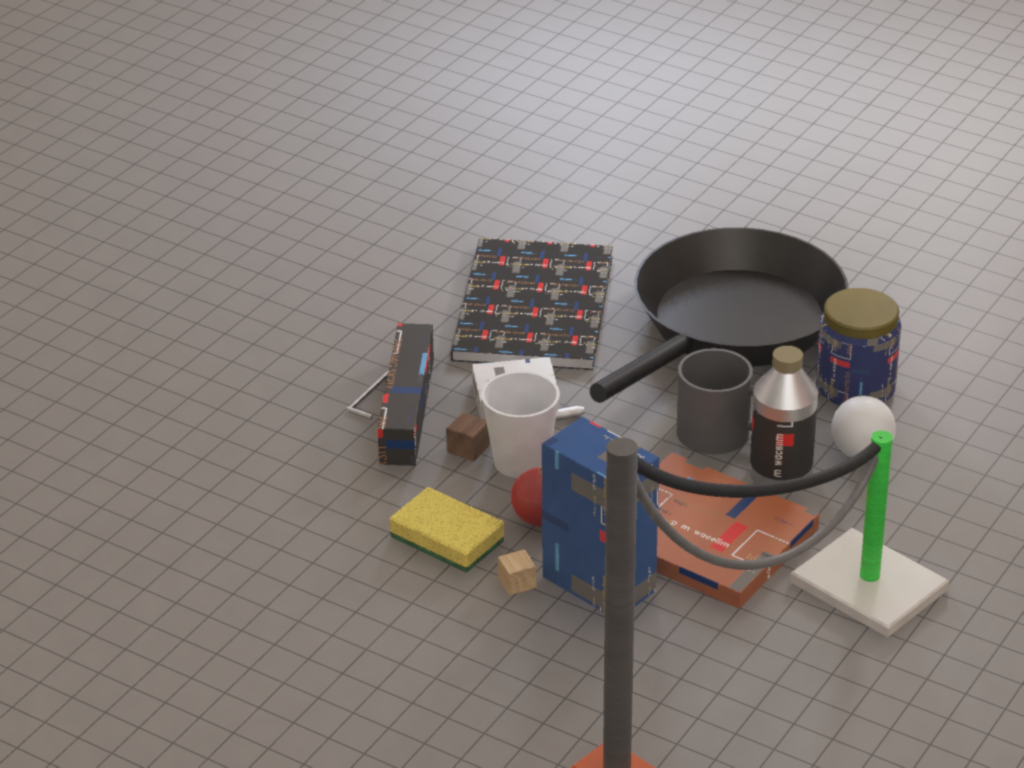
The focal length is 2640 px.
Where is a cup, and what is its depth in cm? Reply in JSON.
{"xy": [519, 419], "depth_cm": 269.4}
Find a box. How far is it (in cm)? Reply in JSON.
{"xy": [406, 395], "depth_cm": 279.2}
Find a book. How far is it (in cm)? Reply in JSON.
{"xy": [533, 303], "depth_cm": 299.0}
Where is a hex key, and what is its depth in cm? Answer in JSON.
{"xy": [364, 396], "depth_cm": 286.8}
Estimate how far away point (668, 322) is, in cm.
297.5
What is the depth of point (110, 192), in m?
3.22
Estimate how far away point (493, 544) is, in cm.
265.3
